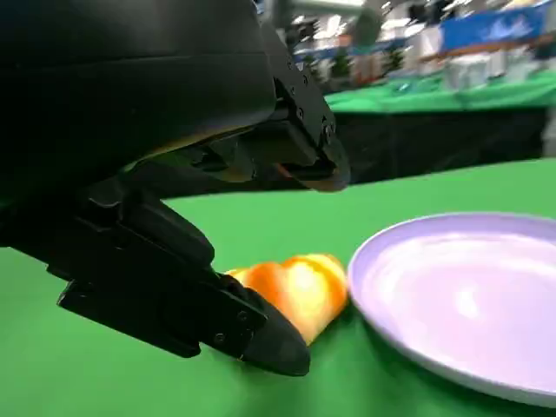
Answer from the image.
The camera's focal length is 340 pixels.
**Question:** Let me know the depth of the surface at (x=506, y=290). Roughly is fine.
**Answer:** Around 24cm

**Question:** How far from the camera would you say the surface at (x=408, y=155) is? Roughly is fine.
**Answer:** Around 88cm

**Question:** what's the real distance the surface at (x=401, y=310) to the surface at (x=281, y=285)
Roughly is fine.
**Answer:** Around 9cm

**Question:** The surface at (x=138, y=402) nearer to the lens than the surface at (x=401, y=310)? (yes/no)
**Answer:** Yes

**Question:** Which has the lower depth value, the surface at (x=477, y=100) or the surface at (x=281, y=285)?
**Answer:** The surface at (x=281, y=285)

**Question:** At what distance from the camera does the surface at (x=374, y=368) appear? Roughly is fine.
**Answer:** Around 20cm

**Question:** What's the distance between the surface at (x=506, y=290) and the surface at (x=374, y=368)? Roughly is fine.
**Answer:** Around 12cm

